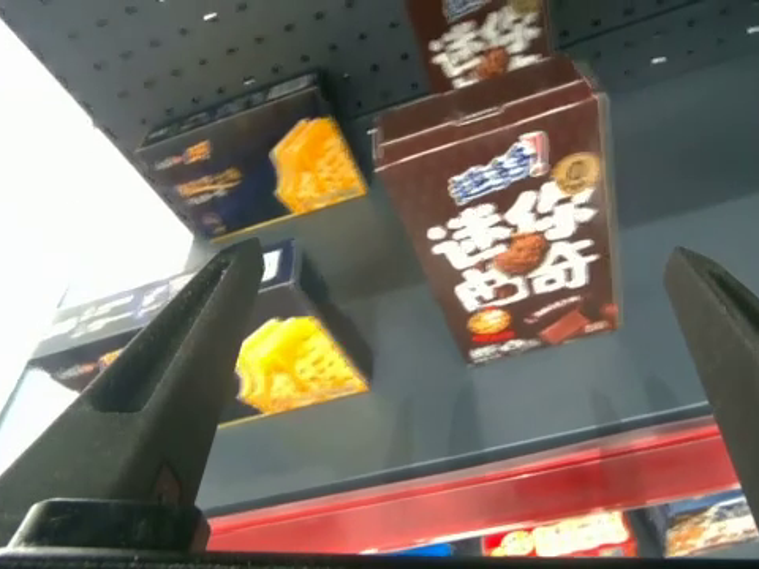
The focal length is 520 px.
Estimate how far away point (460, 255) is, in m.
0.24
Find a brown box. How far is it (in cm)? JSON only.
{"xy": [490, 152], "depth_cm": 20.4}
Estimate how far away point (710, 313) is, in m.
0.10
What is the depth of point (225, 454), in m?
0.33
